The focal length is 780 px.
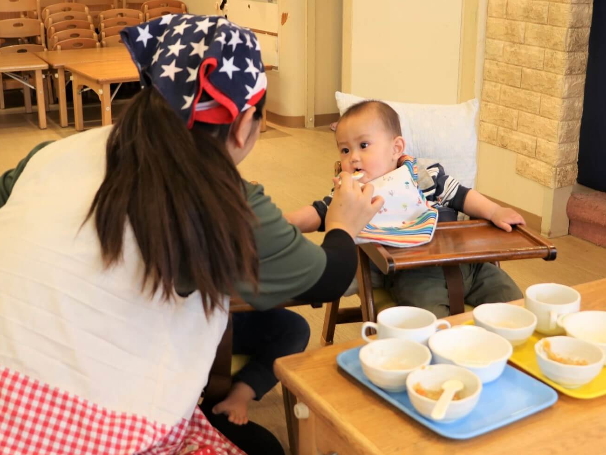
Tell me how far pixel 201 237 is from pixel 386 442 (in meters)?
0.43

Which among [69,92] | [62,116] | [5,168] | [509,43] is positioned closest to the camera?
[509,43]

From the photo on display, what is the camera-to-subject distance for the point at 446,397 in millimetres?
1219

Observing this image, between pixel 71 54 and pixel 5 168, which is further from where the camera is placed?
pixel 71 54

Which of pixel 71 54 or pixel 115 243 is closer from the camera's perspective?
pixel 115 243

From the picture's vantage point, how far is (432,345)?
1.40 m

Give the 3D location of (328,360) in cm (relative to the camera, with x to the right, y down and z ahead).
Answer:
(5, 25, 146)

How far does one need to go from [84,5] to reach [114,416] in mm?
6602

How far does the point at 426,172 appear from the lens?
90.1 inches

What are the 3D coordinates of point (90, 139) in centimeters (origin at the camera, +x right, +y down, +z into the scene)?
(-36, -15, 134)

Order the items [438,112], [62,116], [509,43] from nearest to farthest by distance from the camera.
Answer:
[438,112], [509,43], [62,116]

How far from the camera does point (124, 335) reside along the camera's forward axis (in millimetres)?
1225

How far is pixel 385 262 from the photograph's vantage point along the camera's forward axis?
1.90 m

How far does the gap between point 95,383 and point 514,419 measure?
67 centimetres

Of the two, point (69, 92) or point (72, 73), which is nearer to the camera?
point (72, 73)

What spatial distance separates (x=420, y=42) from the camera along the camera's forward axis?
427cm

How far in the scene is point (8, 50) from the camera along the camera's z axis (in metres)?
6.83

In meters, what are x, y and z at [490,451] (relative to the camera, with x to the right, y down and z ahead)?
(0.29, 0.34, 1.18)

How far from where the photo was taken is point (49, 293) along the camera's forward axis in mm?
1192

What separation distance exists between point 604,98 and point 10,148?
3907 millimetres

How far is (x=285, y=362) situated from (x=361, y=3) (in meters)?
3.73

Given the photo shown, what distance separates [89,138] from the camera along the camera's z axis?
4.40 ft

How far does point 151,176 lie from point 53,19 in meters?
6.34
